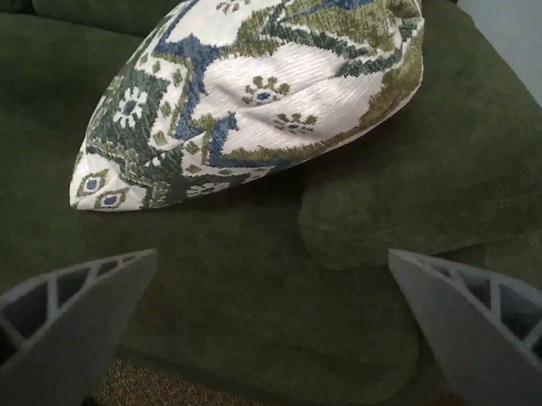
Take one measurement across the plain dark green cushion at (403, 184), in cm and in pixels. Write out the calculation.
Physical size ≈ 29.0 cm
Edge pixels: (315, 256), (524, 87)
Size in pixels = √((524 − 315)² + (256 − 87)²) = 269 px
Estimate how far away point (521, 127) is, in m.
0.295
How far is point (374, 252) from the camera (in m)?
0.351
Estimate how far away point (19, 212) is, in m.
0.426
